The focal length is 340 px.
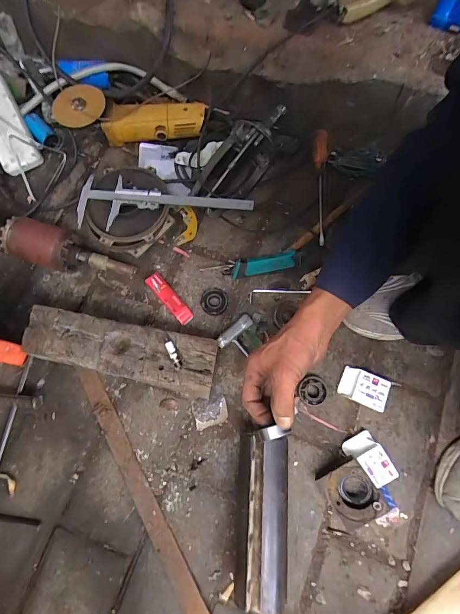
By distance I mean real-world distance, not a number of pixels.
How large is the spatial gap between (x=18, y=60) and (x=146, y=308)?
0.64m

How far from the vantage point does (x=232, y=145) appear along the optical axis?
0.66 meters

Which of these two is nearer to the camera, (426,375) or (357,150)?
(426,375)

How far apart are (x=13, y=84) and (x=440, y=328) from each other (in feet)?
3.25

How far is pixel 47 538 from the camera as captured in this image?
0.50m

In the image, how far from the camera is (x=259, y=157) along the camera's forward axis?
0.65m

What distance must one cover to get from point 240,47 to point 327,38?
0.16 meters

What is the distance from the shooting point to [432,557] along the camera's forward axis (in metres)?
0.52

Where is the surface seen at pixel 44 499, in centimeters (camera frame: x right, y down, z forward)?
(-28.8, 29.7, 51.7)

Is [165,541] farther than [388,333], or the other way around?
[388,333]

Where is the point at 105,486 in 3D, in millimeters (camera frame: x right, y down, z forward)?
(-195, 279, 525)

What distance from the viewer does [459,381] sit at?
0.60m

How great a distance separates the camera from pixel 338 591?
0.51 meters

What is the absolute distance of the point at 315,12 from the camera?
605 millimetres

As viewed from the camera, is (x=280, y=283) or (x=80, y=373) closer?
(x=80, y=373)

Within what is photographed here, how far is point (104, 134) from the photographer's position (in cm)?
67.6

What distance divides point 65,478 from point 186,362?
268mm

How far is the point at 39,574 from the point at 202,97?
901 mm

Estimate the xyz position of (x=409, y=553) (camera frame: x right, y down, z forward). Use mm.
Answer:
(264, 365, 522)

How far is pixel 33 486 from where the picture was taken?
20.47 inches

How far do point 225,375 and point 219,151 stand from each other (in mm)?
432
